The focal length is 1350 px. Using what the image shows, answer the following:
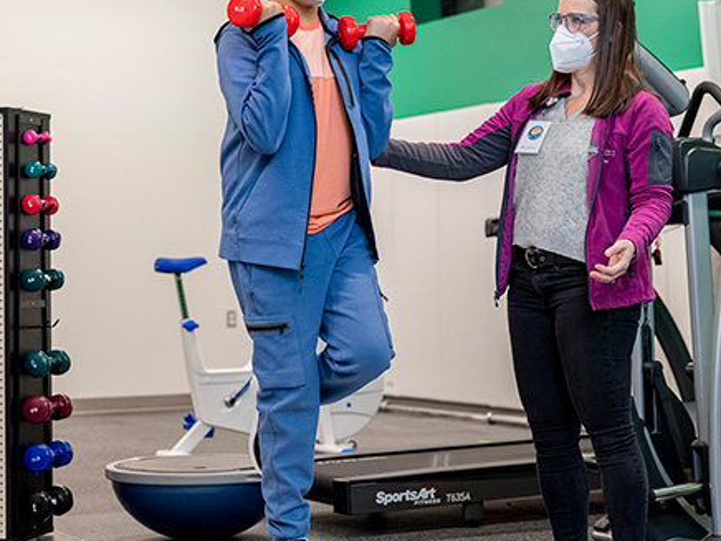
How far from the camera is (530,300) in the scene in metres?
3.01

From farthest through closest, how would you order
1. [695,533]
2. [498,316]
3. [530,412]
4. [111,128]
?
1. [111,128]
2. [498,316]
3. [695,533]
4. [530,412]

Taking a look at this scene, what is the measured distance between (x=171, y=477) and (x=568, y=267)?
163 cm

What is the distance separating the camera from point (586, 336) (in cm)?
289

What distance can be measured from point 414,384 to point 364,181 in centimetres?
579

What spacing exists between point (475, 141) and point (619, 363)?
645 millimetres

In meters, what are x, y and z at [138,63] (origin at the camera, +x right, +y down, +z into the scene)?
(-1.46, -1.36, 9.05)

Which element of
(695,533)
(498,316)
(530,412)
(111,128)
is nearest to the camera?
(530,412)

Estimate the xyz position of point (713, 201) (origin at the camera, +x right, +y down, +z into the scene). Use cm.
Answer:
(115, -23, 435)

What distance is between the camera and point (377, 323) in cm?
281

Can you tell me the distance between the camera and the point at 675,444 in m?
3.71

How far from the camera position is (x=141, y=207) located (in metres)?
9.02

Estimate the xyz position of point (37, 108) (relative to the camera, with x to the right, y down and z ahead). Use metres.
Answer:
(-2.04, -1.02, 8.72)

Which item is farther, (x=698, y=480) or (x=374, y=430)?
(x=374, y=430)

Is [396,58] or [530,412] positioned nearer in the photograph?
[530,412]

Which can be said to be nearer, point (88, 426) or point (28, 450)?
point (28, 450)

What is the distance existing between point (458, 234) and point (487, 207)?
35 cm

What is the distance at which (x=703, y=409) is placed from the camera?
3.49 m

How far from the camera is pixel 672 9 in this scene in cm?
676

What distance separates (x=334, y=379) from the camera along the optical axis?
277 centimetres

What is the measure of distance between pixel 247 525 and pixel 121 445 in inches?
114

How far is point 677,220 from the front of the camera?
3.61 metres

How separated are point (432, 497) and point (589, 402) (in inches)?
58.8
